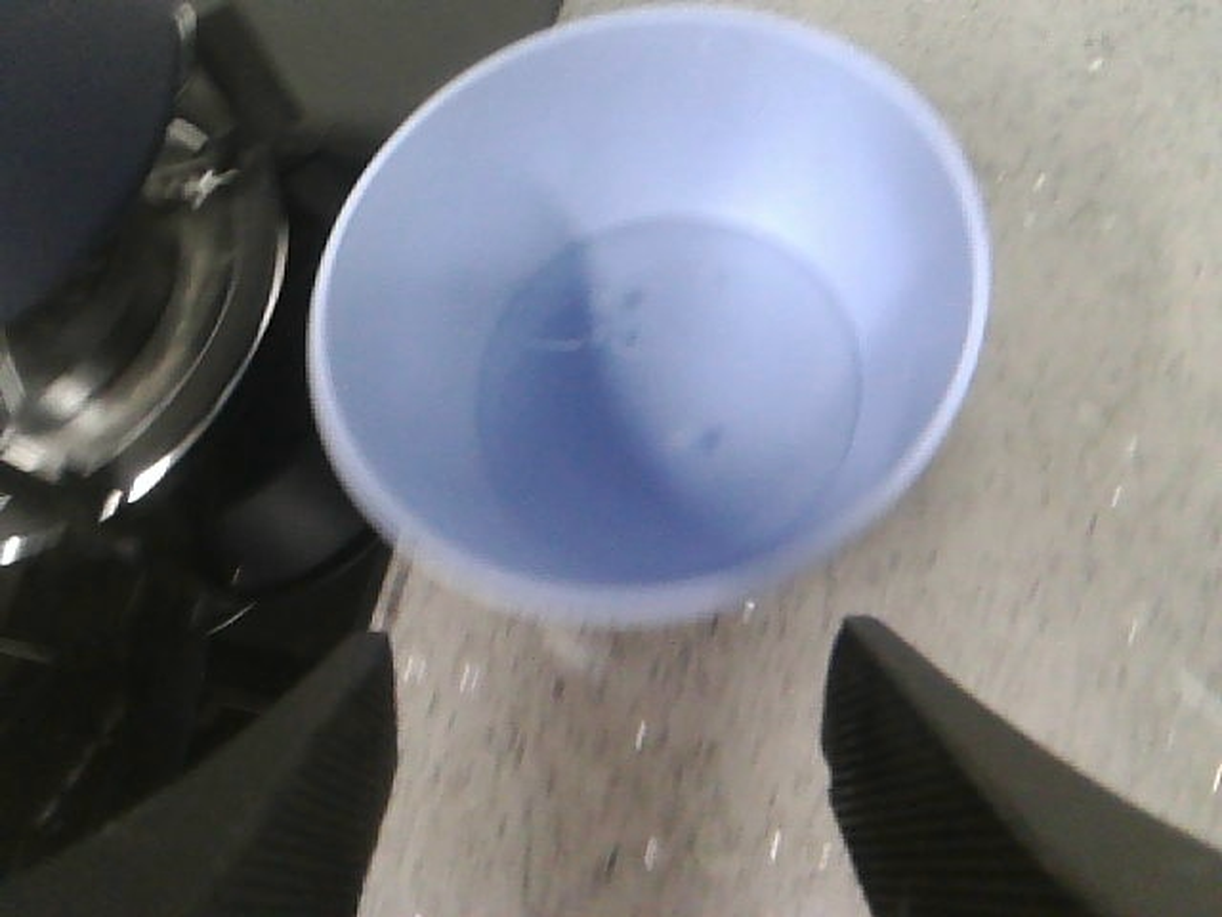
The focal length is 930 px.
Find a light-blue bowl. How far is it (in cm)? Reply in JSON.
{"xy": [646, 325], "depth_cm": 26.7}
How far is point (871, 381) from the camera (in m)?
0.25
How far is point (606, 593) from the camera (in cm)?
17.7
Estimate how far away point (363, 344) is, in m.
0.22
